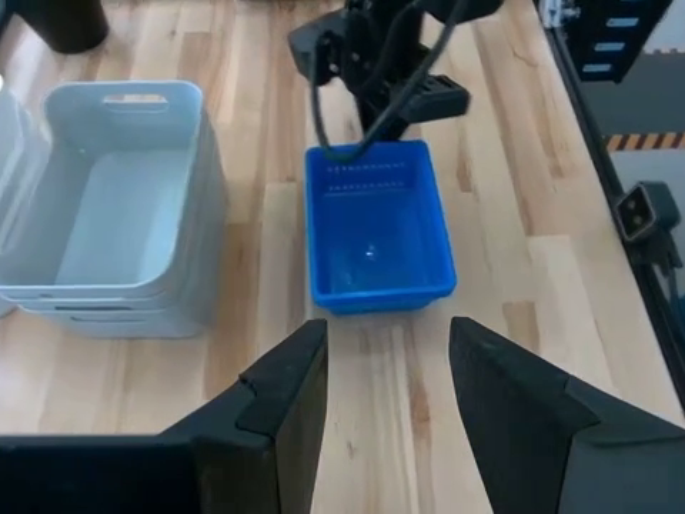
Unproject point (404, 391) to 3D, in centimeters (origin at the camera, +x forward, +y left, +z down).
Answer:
(39.1, -5.3, 11.5)

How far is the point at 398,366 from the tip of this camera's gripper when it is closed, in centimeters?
30.4

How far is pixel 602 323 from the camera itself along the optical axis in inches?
16.37

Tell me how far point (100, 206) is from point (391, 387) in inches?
12.46

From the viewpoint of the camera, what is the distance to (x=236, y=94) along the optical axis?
56.3 cm

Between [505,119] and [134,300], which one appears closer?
[134,300]

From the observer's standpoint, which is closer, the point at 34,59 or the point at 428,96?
the point at 428,96

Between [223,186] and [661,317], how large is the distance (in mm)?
433

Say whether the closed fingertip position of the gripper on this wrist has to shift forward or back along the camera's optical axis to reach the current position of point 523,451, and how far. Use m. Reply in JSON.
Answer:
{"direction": "back", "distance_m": 0.038}

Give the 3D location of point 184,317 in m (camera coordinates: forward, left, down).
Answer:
(0.379, 0.129, 0.050)

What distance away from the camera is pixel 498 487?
3.18 inches

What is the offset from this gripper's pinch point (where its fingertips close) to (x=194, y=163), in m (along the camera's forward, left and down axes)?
(0.254, 0.128, -0.093)

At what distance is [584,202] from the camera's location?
0.480 meters

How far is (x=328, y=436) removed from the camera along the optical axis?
1.234 feet

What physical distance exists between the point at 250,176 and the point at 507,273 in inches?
11.21

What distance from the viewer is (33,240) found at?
1.230 feet

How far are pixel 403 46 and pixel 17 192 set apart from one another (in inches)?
13.94

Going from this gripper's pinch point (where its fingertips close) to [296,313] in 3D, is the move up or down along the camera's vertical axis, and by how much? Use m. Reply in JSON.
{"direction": "down", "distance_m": 0.032}

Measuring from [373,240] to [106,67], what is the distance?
16.55 inches

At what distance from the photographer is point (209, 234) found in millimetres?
406

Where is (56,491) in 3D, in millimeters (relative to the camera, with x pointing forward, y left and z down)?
(36, 23, 18)

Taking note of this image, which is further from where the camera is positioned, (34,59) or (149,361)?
(34,59)

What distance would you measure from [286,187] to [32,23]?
378 mm

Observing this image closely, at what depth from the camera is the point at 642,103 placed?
5.750 ft

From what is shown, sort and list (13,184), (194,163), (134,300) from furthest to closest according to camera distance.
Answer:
1. (13,184)
2. (194,163)
3. (134,300)

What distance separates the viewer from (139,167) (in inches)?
17.97

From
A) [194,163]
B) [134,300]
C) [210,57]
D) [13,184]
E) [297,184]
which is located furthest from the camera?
[210,57]
